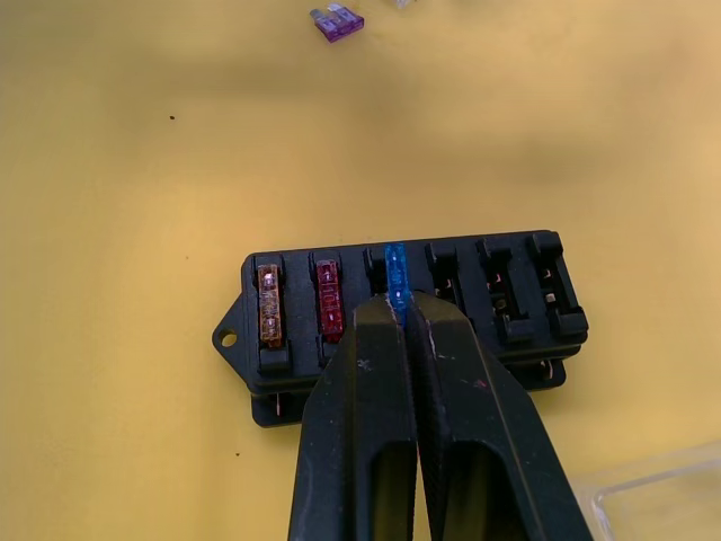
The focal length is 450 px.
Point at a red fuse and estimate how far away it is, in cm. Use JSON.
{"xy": [328, 299], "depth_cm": 11.4}
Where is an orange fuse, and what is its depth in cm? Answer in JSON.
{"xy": [270, 303], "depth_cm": 11.3}
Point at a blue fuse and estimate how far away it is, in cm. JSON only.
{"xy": [394, 267], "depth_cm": 9.9}
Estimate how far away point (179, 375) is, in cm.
12.5
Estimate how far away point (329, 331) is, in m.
0.111
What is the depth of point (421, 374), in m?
0.072
